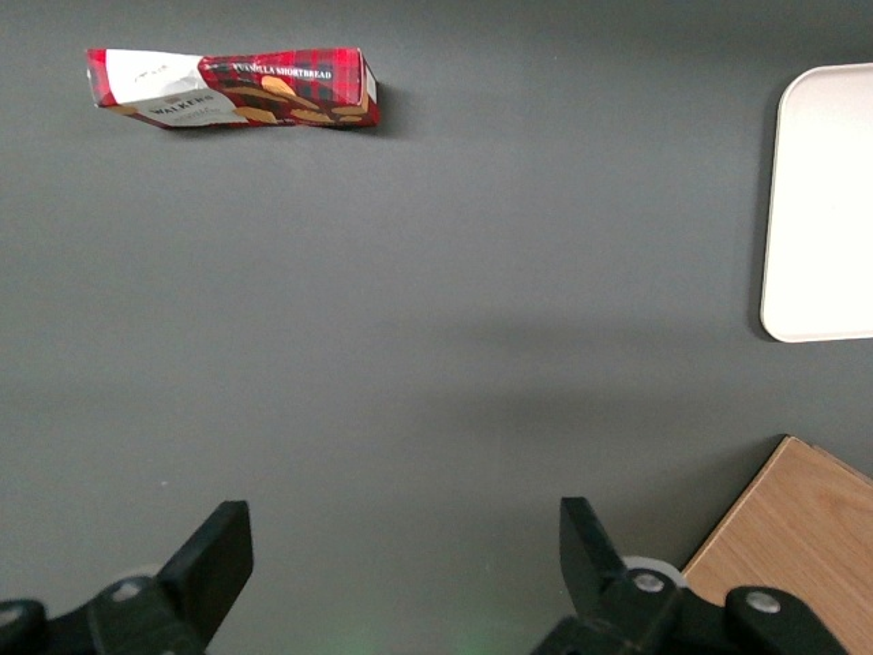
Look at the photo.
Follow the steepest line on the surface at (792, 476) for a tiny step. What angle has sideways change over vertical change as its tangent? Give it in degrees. 5
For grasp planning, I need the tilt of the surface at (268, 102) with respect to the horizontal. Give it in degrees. 81
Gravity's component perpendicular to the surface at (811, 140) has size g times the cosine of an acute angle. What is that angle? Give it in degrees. 1
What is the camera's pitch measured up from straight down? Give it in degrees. 14
